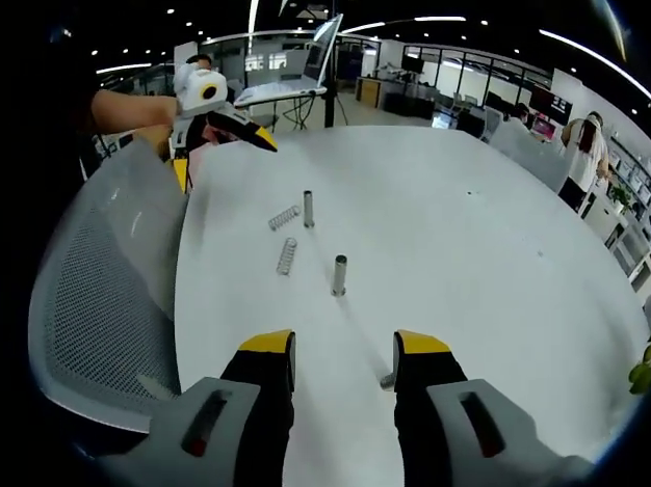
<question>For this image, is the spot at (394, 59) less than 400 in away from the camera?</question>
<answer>Yes</answer>
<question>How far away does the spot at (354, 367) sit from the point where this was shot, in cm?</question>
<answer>18.6 cm</answer>
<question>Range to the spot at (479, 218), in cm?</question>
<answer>35.4 cm</answer>
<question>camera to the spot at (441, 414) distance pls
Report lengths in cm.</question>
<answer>4.1 cm</answer>
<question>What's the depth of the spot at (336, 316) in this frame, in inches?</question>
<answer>8.9 in</answer>
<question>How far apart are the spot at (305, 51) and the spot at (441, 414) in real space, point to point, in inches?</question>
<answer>215.6 in</answer>
